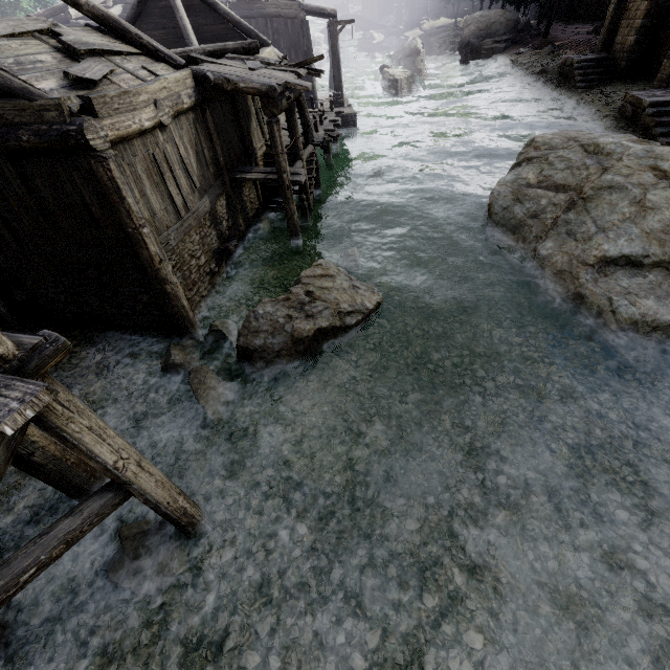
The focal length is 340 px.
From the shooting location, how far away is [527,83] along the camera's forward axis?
93.2 feet

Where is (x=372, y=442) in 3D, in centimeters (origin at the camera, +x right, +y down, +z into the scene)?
(81, 232, 726)

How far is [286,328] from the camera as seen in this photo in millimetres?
7973

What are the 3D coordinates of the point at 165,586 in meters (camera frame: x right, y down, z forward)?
(-2.77, 4.13, 5.49)

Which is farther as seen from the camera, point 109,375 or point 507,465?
point 109,375

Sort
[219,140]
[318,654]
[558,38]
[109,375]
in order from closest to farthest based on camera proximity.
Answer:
[318,654]
[109,375]
[219,140]
[558,38]

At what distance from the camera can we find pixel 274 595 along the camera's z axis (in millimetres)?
5430

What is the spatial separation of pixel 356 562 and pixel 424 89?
42163mm

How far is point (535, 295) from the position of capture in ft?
33.3

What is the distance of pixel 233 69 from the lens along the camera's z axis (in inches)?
399

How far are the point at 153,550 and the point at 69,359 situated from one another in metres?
5.88

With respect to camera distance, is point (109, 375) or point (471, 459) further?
point (109, 375)

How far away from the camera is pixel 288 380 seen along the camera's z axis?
8562 mm

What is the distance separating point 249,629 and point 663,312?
10461 mm

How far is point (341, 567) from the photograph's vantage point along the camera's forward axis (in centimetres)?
565

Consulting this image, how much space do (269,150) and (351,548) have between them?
1547 centimetres

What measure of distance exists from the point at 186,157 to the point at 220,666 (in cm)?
1100

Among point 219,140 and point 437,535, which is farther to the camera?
point 219,140

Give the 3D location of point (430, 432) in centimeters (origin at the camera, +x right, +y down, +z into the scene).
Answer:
(209, 214, 732)

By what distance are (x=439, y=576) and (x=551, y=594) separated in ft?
5.50

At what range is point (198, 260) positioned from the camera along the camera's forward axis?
9969 mm

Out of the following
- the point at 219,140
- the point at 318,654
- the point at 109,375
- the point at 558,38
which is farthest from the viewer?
the point at 558,38

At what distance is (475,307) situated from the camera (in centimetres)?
1019
